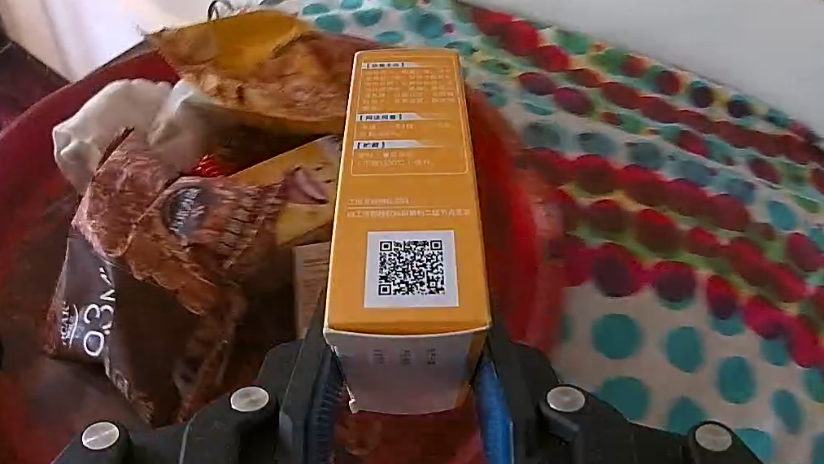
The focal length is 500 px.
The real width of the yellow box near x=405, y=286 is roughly 0.029m.
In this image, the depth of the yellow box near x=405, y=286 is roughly 0.090m.
